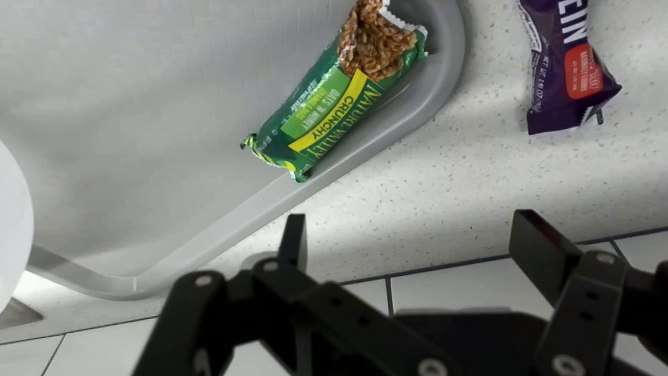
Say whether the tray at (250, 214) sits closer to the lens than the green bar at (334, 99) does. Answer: No.
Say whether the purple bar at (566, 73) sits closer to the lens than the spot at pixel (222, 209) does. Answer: Yes.
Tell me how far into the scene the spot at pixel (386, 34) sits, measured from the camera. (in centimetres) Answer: 20.0 cm.
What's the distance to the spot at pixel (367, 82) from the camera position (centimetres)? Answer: 20.8 cm.
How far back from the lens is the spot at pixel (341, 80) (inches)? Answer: 8.2 in.
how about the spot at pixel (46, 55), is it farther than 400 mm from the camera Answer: No.
